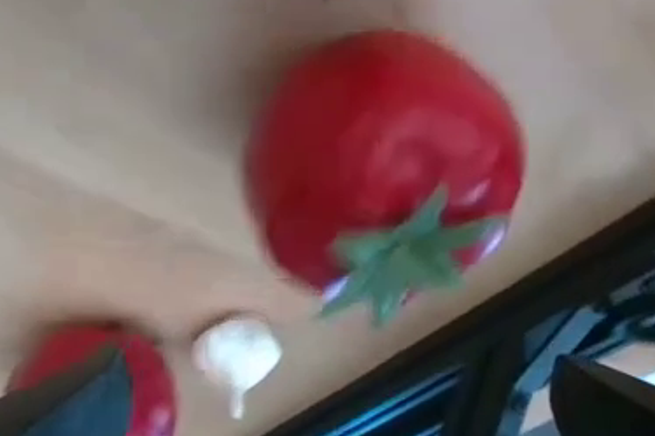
Q1. How far must the end effector move forward until its tips are level with the red tomato at (70, 342)? Reply in plain English.
A1. The approach depth from the fingertips to the red tomato at (70, 342) is about 0.101 m.

Q2. gripper to the red tomato at (70, 342): go left or go right? Reply in plain English.
A2. The red tomato at (70, 342) lies to the gripper's left.

